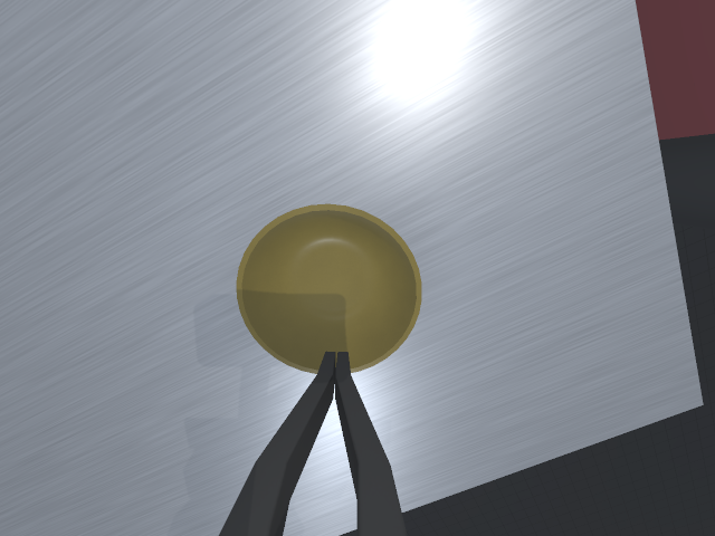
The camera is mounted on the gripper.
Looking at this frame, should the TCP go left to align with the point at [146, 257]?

Yes

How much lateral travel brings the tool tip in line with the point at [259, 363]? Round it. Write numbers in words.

Left by six centimetres

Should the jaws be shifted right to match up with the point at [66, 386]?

No

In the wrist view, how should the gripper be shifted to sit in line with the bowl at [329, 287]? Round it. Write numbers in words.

Left by one centimetre and up by four centimetres

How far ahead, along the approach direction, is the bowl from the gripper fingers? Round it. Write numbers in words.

Three centimetres

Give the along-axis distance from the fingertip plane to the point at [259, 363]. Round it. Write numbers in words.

Three centimetres

